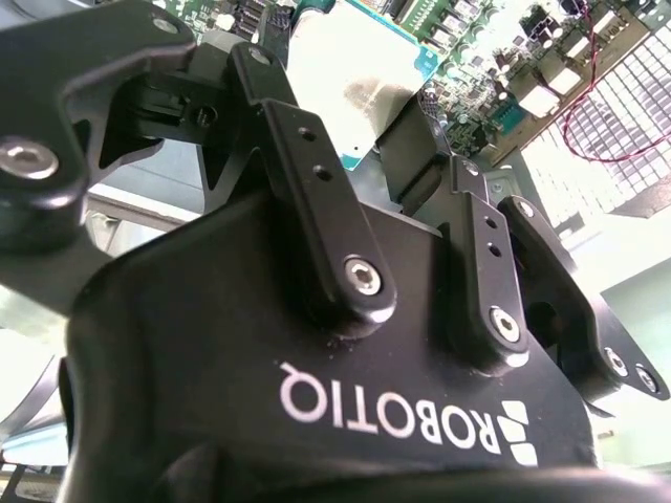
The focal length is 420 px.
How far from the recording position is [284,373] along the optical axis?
0.062 meters

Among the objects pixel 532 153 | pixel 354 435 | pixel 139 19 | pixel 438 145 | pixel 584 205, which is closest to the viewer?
pixel 354 435

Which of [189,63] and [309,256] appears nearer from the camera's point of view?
[309,256]

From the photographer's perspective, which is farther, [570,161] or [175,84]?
[570,161]

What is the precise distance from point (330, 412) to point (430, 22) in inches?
10.92

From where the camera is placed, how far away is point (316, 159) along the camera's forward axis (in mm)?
87

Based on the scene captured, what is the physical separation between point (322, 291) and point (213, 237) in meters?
0.022

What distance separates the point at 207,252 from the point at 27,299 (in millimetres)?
28

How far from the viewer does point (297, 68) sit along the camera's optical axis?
5.73 inches

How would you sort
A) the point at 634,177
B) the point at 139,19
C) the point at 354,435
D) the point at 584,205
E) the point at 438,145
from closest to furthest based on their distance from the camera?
the point at 354,435, the point at 139,19, the point at 438,145, the point at 634,177, the point at 584,205

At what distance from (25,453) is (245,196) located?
32.1cm

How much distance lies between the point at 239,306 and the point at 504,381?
0.055 m

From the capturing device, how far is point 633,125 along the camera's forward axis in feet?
0.771

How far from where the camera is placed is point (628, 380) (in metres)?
0.096

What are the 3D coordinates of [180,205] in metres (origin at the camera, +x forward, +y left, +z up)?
(0.202, 0.074, 0.022)

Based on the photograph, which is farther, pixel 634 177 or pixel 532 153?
pixel 532 153

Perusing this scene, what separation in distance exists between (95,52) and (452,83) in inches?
10.63

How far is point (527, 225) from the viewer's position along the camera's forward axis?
0.414 ft

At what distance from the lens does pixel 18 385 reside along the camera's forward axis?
0.897ft

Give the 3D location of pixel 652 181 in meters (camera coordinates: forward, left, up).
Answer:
(0.214, -0.167, 0.036)

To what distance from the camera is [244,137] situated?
3.96 inches

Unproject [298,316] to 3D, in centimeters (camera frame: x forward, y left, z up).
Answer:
(7.0, 0.6, -1.1)

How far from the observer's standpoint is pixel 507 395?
0.080 metres
